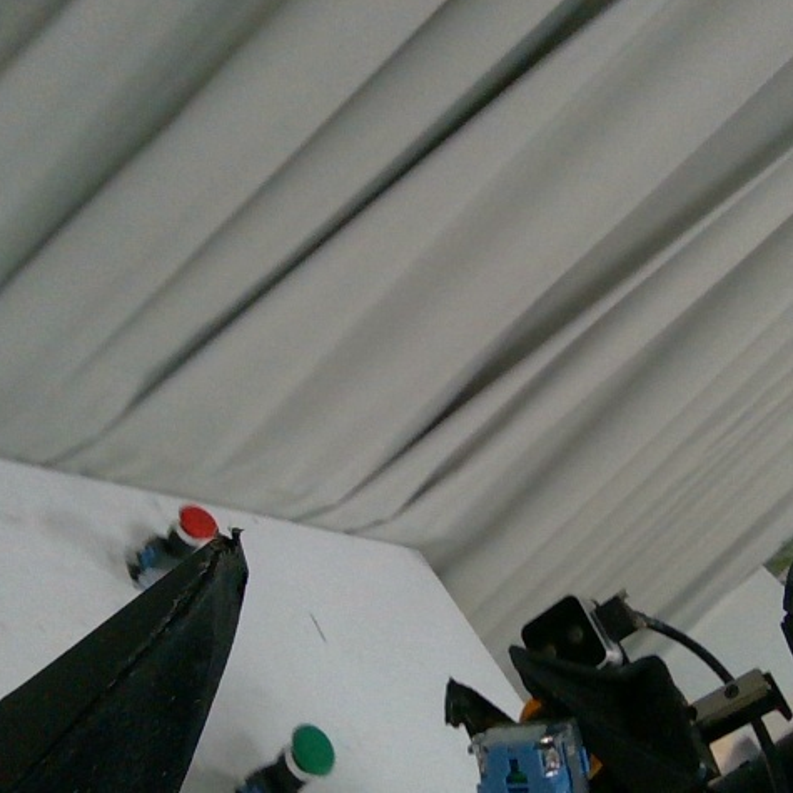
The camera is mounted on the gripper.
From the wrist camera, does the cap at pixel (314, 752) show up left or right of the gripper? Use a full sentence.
In this image, the cap at pixel (314, 752) sits on the gripper's left.
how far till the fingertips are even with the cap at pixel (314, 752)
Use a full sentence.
Along the gripper's pointing direction, the cap at pixel (314, 752) lies ahead of the fingertips by 20.3 centimeters.
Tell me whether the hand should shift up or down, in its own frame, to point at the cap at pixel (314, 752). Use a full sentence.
To aim directly at the cap at pixel (314, 752), the end effector must shift, in its own frame, down.
